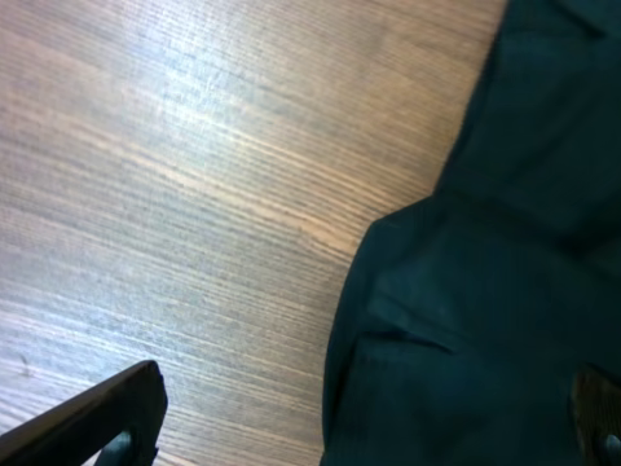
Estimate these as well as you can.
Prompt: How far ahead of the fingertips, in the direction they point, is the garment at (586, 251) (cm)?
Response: ~10.1 centimetres

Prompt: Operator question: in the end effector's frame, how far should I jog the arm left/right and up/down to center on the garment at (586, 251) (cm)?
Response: right by 10.2 centimetres, down by 2.1 centimetres

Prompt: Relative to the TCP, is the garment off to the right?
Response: yes

